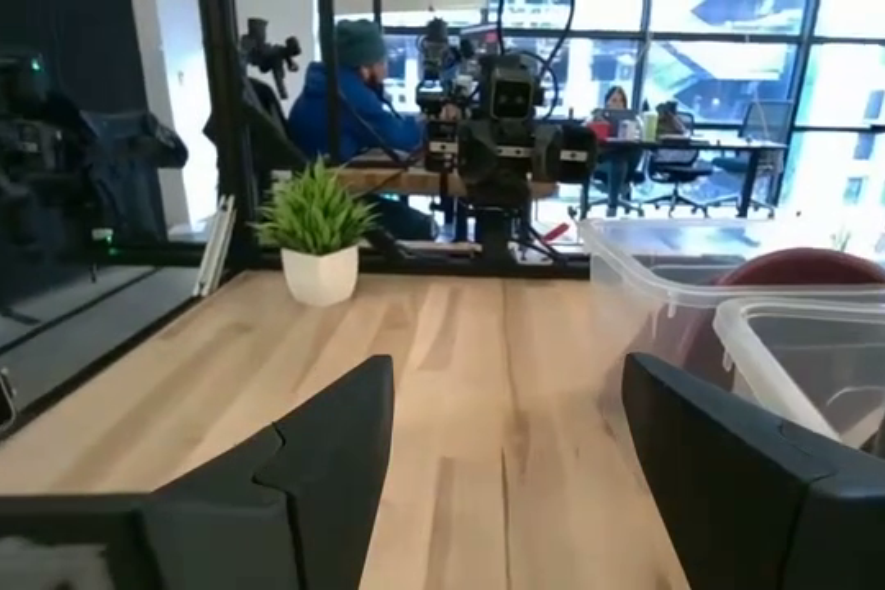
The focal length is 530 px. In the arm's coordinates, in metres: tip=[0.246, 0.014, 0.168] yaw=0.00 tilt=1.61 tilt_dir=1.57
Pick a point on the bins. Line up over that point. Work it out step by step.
Bins: pixel (669, 336)
Spot straight below the gripper: below the image
Gap right in the image ≈ 0.104 m
Gap up in the image ≈ 0.189 m
Image right, in the arm's axes = (cos(yaw), sin(yaw)) = (cos(0.00), sin(0.00)) = (1.000, 0.000)
Image up, in the arm's axes = (-sin(yaw), cos(yaw)) = (0.000, 1.000)
Move = gap right × image right + gap up × image up = 0.104 × (1.000, 0.000) + 0.189 × (0.000, 1.000) = (0.104, 0.189) m
Target = tip + move = (0.246, 0.014) + (0.104, 0.189) = (0.350, 0.203) m
Length of the move = √(0.104² + 0.189²) = 0.216 m
Lined up to begin with (within 0.02 m)? 0.216 ≥ 0.02, so no
